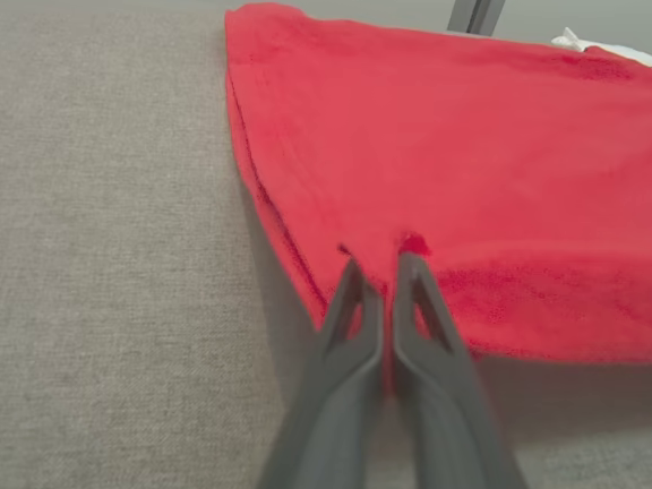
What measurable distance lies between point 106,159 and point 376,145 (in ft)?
0.359

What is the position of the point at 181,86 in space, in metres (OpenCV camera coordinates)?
(-0.067, -0.075, 0.271)

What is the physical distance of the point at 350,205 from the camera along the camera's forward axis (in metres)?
0.213

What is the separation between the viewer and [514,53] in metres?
0.334

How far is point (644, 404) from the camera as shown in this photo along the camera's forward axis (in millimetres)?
178

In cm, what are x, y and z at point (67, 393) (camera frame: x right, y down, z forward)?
(-6.7, 3.9, 15.5)

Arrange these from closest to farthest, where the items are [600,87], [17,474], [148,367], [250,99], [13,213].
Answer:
[17,474], [148,367], [13,213], [250,99], [600,87]

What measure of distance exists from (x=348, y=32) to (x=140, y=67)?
0.373 ft

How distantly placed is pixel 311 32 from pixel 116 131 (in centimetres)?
12.9

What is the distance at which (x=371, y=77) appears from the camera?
297 millimetres

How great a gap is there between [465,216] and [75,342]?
142 millimetres

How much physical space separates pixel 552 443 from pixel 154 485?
0.113 metres

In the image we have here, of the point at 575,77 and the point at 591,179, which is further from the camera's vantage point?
the point at 575,77

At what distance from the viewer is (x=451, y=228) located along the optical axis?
8.24 inches

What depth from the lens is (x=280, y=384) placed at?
163mm

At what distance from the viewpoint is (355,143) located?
0.813 ft

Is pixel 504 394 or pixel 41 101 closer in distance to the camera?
pixel 504 394

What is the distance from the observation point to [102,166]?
0.720 feet

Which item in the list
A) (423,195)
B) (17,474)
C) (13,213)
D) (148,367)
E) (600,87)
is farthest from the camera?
(600,87)

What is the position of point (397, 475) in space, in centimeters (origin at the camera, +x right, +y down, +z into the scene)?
(2.0, 6.2, 14.9)

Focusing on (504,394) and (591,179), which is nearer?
(504,394)

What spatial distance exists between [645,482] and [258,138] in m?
0.187

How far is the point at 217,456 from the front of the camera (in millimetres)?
149
